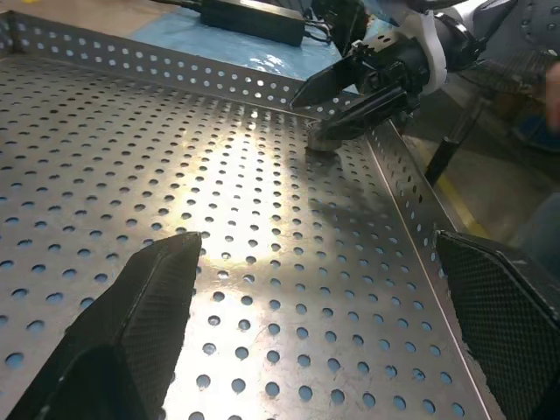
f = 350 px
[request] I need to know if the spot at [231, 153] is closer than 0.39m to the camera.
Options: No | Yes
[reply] Yes
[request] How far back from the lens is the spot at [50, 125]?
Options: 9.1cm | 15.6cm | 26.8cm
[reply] 26.8cm
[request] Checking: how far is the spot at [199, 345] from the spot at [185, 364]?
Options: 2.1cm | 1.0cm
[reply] 1.0cm
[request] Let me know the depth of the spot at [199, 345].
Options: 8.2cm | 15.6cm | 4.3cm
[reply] 15.6cm
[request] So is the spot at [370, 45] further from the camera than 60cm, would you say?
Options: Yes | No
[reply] No
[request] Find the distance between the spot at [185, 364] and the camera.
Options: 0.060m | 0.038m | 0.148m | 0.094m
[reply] 0.148m
